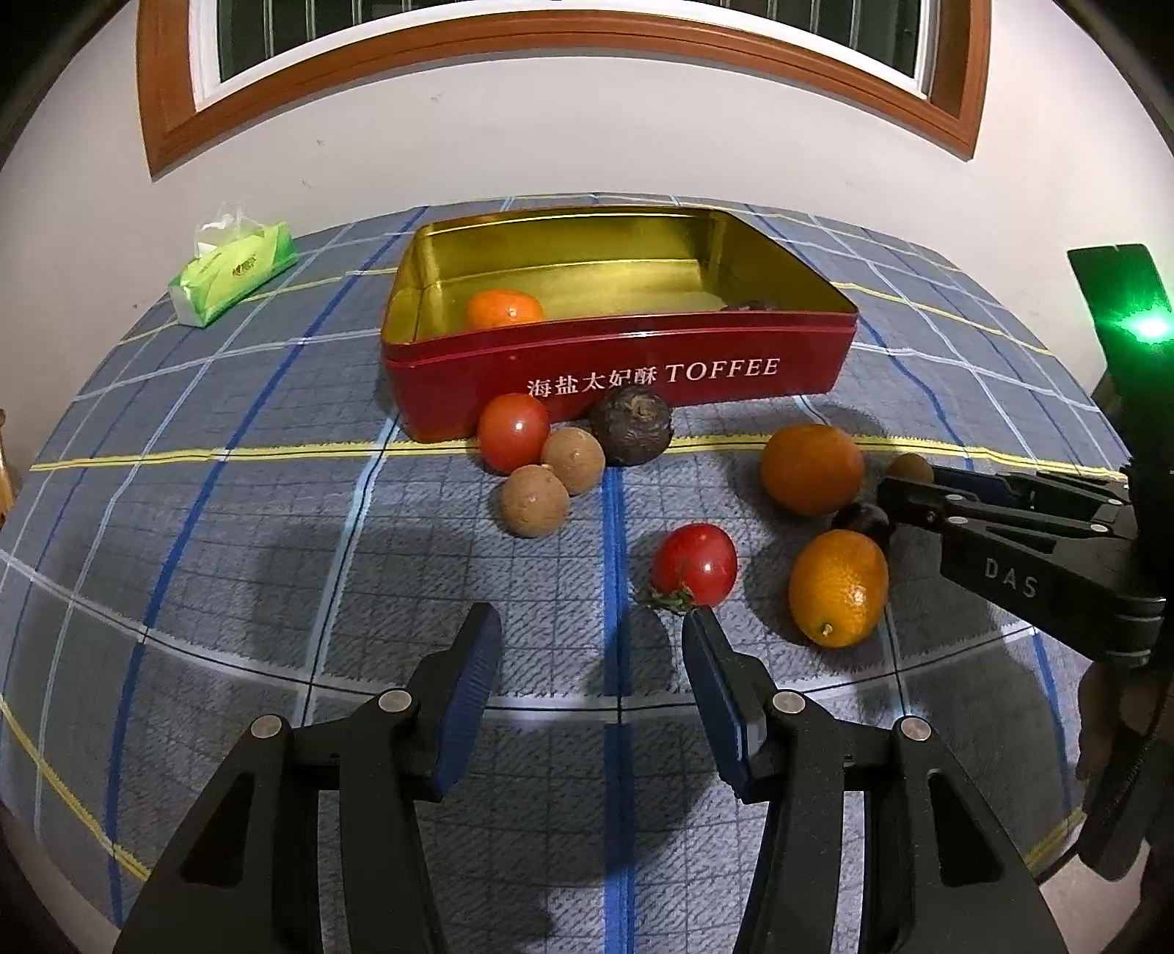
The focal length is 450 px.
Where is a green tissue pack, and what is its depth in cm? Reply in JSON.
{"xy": [238, 253], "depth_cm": 29.6}
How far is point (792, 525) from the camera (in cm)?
16.9
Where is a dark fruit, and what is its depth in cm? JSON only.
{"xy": [633, 419], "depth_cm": 17.5}
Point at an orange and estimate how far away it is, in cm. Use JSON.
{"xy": [837, 591], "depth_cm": 12.0}
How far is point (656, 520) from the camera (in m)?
0.169
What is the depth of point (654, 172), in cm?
55.8
